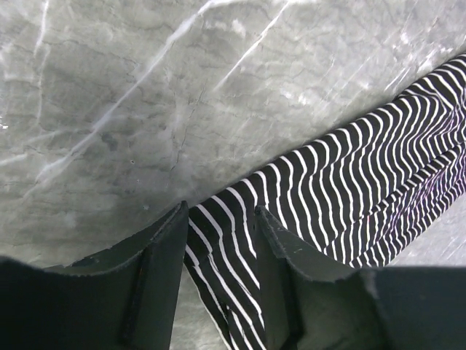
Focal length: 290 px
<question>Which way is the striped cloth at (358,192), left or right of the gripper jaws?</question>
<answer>That's right.</answer>
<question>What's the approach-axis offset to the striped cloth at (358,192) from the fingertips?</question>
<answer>58 millimeters along the approach axis.</answer>
